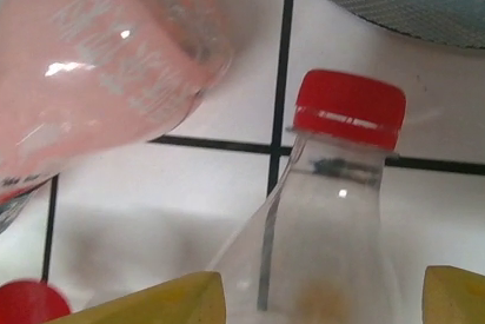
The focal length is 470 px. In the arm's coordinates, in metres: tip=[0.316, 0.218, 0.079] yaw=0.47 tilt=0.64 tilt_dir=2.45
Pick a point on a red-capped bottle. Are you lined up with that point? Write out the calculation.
Red-capped bottle: pixel (312, 259)
Going straight down, the gripper lands at: (378, 247)
Offset right in the picture ≈ -0.020 m
Offset up in the picture ≈ -0.003 m
Picture right, in the arm's axes = (cos(yaw), sin(yaw)) = (cos(0.47), sin(0.47)) = (0.892, 0.453)
Picture up, in the arm's axes = (-sin(yaw), cos(yaw)) = (-0.453, 0.892)
Move = offset right * picture right + offset up * picture up = -0.020 * (0.892, 0.453) + (-0.003) * (-0.453, 0.892) = (-0.016, -0.012) m
New position = tip + move = (0.316, 0.218) + (-0.016, -0.012) = (0.300, 0.206) m
Length of the move = sqrt((-0.016)^2 + (-0.012)^2) = 0.02000 m
Lined up (within 0.02 m)? 0.02000 >= 0.02, so no
